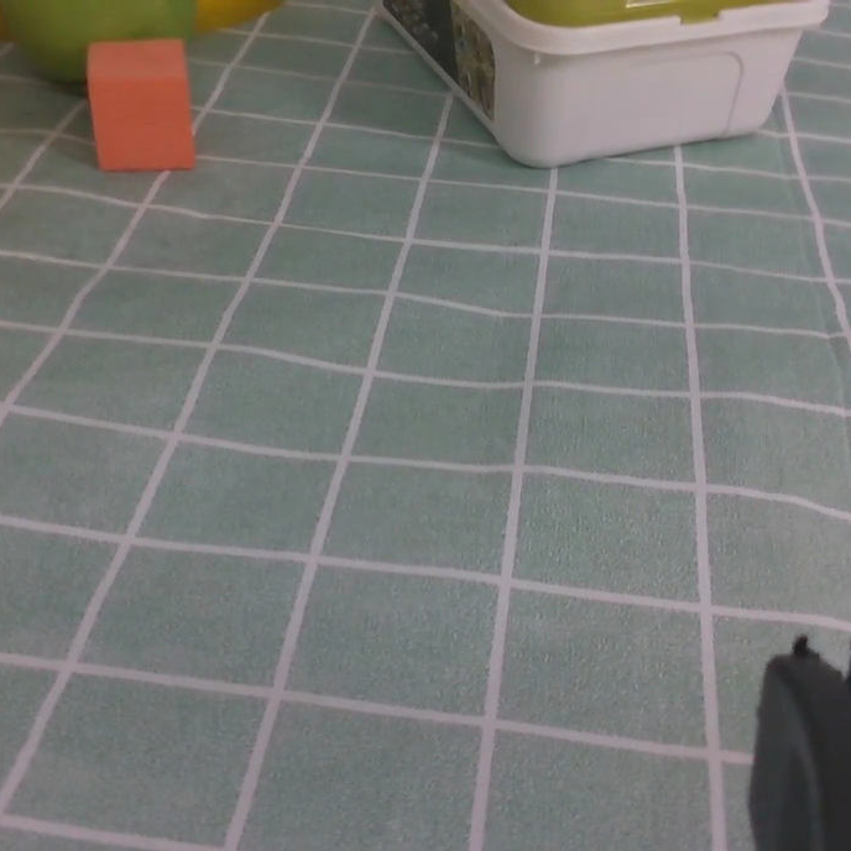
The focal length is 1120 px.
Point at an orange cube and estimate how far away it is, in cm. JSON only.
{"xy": [139, 82], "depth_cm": 40.2}
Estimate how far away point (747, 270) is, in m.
0.389
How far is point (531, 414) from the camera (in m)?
0.325
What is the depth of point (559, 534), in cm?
29.0
